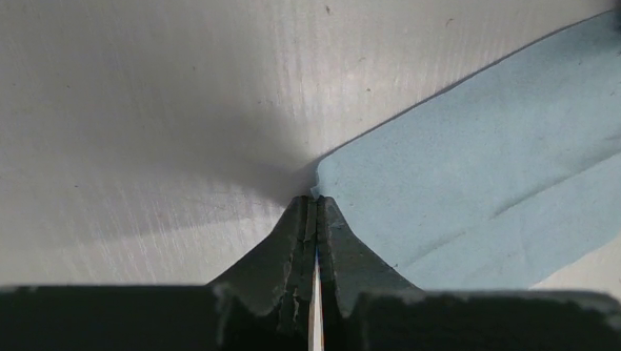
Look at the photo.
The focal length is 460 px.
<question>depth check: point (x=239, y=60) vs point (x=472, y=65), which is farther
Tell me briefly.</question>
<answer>That's point (x=472, y=65).</answer>
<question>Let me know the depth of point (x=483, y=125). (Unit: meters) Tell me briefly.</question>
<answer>0.159 meters.</answer>
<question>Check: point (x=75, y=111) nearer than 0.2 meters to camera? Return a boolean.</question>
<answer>true</answer>
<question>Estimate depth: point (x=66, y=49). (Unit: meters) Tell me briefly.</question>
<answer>Maybe 0.107 meters.</answer>
